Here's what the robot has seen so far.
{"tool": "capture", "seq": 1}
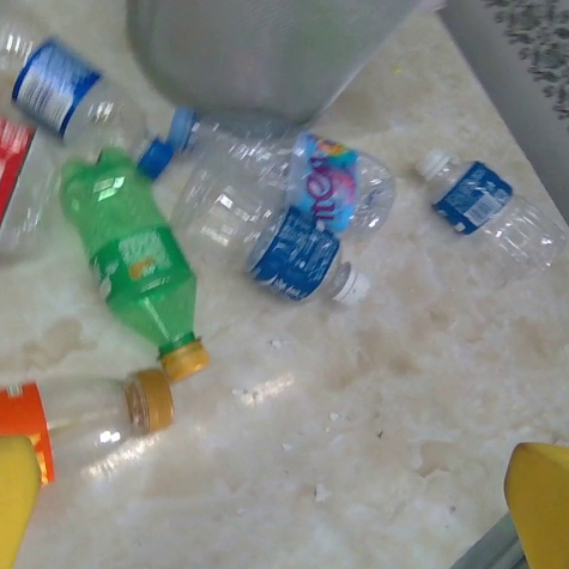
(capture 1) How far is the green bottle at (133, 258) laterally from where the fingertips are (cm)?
Left: 8.6 cm
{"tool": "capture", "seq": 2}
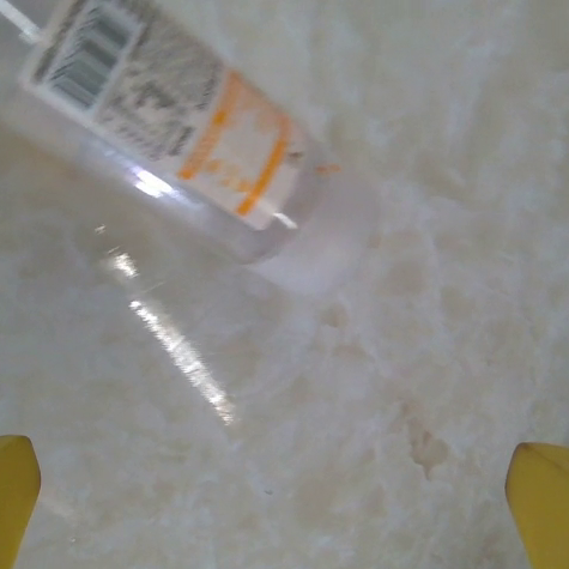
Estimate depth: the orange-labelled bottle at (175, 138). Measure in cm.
Approximately 13.8 cm
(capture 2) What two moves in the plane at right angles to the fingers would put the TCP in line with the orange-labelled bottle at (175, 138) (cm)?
Left: 2.9 cm, then up: 5.2 cm
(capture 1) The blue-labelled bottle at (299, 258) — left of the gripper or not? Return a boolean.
False
